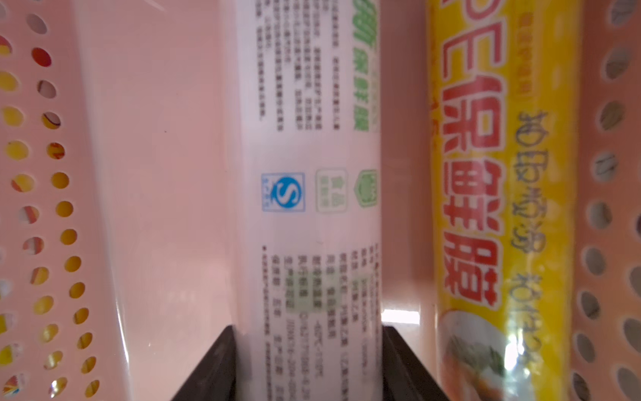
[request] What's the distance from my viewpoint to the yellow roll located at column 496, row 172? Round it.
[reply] Approx. 8 cm
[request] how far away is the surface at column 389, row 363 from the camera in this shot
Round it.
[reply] Approx. 8 cm
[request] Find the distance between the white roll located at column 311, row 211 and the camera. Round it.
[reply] Approx. 8 cm
